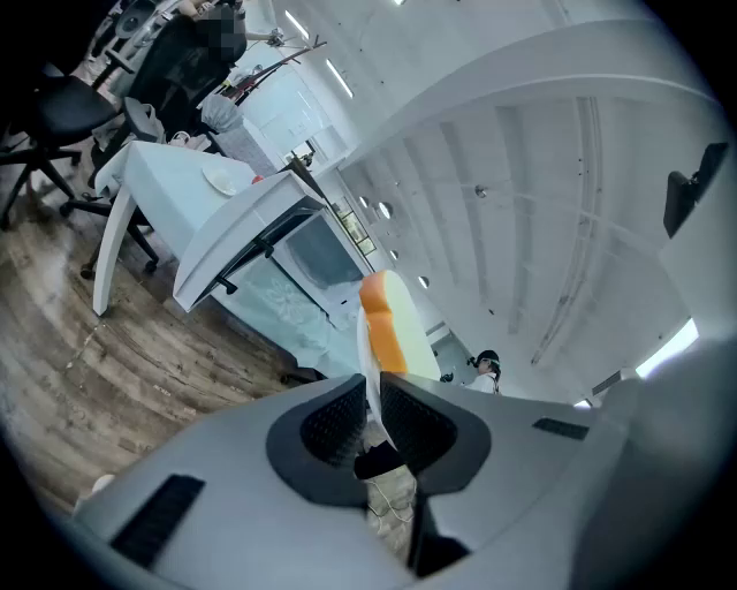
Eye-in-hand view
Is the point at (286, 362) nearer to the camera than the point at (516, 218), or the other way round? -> point at (286, 362)
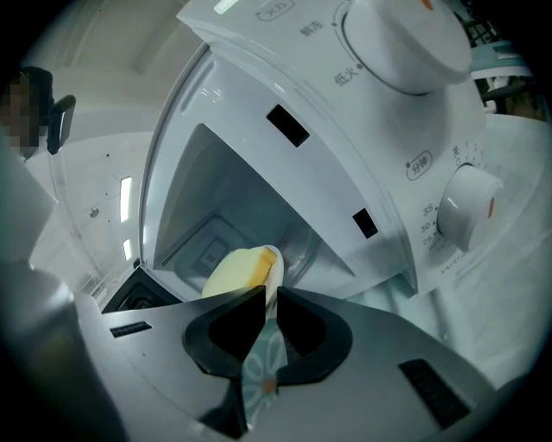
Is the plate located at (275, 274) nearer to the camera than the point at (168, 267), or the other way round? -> plate located at (275, 274)
